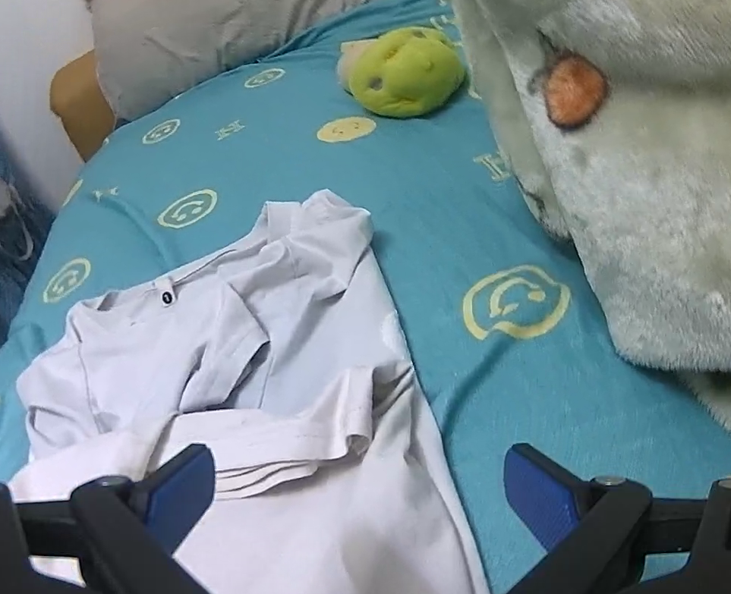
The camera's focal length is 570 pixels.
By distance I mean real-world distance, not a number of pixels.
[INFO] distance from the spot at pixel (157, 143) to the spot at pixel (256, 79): 21 centimeters
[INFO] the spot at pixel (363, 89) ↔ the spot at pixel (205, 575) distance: 54 centimeters
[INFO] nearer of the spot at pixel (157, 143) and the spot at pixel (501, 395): the spot at pixel (501, 395)
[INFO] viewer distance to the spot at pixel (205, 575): 24 centimeters
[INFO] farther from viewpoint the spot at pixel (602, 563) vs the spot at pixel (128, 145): the spot at pixel (128, 145)
